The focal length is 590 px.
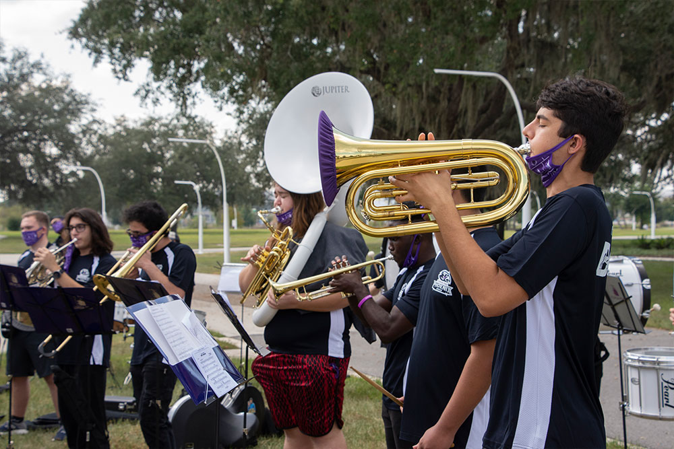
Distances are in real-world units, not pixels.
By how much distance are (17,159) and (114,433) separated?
35914mm

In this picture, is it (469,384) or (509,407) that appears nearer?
(509,407)

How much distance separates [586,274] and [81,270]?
4420 millimetres

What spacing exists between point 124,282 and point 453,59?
31.0 feet

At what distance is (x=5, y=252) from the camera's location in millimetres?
35281

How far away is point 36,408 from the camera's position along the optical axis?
6375mm

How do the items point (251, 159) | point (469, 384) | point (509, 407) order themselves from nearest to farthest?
point (509, 407)
point (469, 384)
point (251, 159)

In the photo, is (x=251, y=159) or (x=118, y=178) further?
(x=118, y=178)

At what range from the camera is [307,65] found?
12.5 meters

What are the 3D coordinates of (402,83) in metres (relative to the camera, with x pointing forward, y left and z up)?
(11.70, -1.29, 2.80)

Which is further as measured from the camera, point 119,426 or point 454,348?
point 119,426

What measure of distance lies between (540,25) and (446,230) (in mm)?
11765

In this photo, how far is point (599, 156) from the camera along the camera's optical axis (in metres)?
1.89

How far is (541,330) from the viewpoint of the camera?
5.91 ft

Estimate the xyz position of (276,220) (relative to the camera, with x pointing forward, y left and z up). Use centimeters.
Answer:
(383, 39, 3)

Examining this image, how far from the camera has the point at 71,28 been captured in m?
15.6

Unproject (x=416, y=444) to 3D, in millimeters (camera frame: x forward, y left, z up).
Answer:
(2561, -344, -957)

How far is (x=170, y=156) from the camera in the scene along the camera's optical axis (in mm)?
48438

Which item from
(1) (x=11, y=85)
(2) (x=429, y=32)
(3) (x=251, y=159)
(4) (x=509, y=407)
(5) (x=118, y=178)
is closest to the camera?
(4) (x=509, y=407)

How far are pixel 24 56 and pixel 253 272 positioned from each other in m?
39.7

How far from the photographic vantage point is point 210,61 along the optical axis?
43.1 feet

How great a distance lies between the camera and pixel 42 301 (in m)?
4.23

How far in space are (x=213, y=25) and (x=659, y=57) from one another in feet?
31.5
